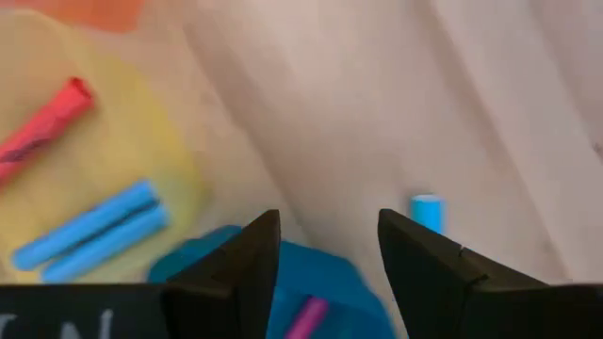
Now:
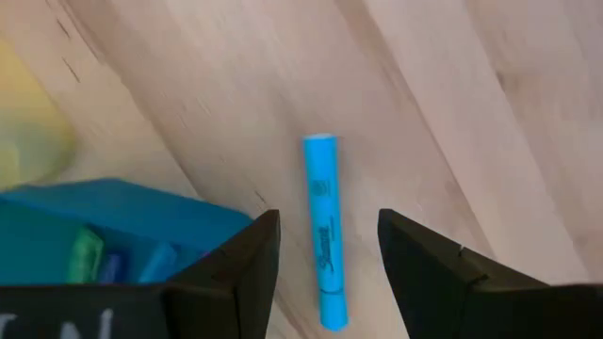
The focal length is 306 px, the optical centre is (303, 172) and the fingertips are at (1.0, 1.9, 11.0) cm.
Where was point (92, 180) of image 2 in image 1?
[220, 227]
